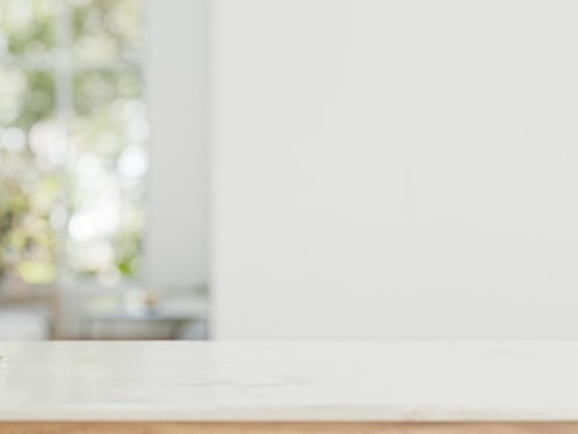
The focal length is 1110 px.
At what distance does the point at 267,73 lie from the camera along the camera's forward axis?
9.85 feet

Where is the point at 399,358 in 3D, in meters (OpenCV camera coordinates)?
(0.17, 0.22, 1.76)

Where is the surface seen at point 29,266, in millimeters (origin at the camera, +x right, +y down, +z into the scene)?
(-1945, 371, 8247)

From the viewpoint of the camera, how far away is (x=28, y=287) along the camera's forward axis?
8.15 m

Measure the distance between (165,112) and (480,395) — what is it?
6.97m

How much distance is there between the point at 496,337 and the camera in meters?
3.05

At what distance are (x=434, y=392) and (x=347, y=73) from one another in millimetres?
1703

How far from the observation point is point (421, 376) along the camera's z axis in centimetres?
156

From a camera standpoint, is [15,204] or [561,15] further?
[15,204]

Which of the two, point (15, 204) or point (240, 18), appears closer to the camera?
point (240, 18)

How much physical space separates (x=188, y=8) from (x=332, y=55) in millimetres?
5382

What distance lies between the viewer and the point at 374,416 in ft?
4.29

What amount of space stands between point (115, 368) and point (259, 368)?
8.3 inches

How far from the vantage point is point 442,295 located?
9.94 feet

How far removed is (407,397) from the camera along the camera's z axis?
1.37 meters

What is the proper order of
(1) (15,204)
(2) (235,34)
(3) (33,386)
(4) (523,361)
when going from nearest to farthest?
(3) (33,386), (4) (523,361), (2) (235,34), (1) (15,204)

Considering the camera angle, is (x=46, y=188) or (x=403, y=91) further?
(x=46, y=188)

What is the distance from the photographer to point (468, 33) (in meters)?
3.01

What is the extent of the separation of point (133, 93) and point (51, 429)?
7.17 m

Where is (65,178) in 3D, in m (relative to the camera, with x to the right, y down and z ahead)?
(-1.69, -0.29, 8.32)

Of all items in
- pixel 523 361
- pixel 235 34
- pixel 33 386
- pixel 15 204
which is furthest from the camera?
pixel 15 204

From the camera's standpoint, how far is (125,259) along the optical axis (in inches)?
328

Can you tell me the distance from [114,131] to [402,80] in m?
5.57
